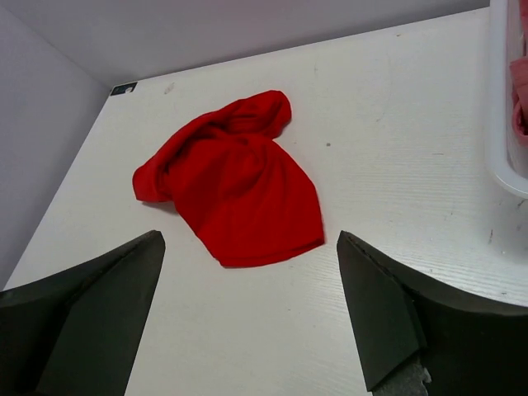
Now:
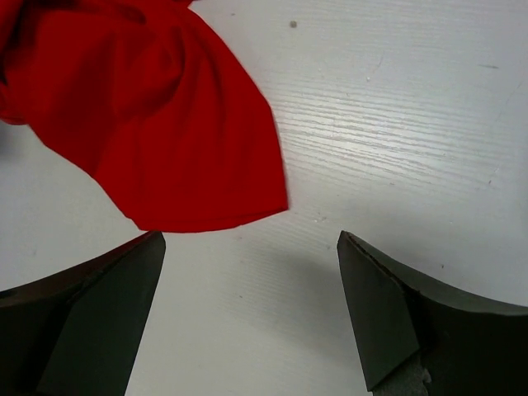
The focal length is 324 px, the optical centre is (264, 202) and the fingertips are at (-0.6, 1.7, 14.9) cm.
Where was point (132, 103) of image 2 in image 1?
[232, 186]
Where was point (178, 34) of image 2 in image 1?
[264, 148]
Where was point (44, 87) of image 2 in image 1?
[187, 177]
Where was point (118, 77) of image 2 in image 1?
[227, 171]
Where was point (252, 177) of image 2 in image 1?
[301, 225]
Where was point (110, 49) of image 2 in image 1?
[226, 157]
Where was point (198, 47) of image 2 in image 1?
[275, 156]
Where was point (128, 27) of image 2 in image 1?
[238, 146]
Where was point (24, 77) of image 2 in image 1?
[178, 172]
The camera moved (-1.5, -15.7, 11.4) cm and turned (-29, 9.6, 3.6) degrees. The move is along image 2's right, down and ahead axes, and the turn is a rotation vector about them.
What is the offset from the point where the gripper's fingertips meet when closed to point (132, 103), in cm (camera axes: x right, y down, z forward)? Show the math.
Match in image 1: (232, 186)
Lens distortion: small
Corrected for the turn = (232, 186) rotated by (29, -9.6, -3.6) degrees = (156, 1)
Shift in y = 1 - 103 = -102 px
Pixels from centre = 1 - 202 = -201 px
Depth = (focal length * move down - pixels from centre * move ahead) / shift = (324 * (-15.7) - (-201) * 11.4) / (-102) = (-5086.8 - (-2291.4)) / (-102) = -2795.4 / (-102) = 27.4 cm
Right of the camera = (x - centre x) * depth / focal length = (132 - 264) * 27.4 / 324 = -11.2 cm
Down from the camera = (y - centre y) * depth / focal length = (103 - 202) * 27.4 / 324 = -8.4 cm
From the fingertips = (right, down, depth) - fingertips = (-11.2, -8.4, 27.4) - (-0.6, 1.7, 14.9) = (-10.6, -10.1, 12.5) cm
Between the fingers? no
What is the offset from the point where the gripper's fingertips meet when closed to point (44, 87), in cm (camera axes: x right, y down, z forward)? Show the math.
Match in image 1: (187, 177)
Lens distortion: small
Corrected for the turn = (187, 177) rotated by (29, -9.6, -3.6) degrees = (96, -12)
Shift in y = -12 - 87 = -99 px
Pixels from centre = -12 - 202 = -214 px
Depth = (focal length * move down - pixels from centre * move ahead) / shift = (324 * (-15.7) - (-214) * 11.4) / (-99) = (-5086.8 - (-2439.6)) / (-99) = -2647.2 / (-99) = 26.7 cm
Right of the camera ~ -18.4 cm
Down from the camera ~ -9.7 cm
From the fingertips = (right, down, depth) - fingertips = (-18.4, -9.7, 26.7) - (-0.6, 1.7, 14.9) = (-17.8, -11.4, 11.8) cm
Between the fingers? no
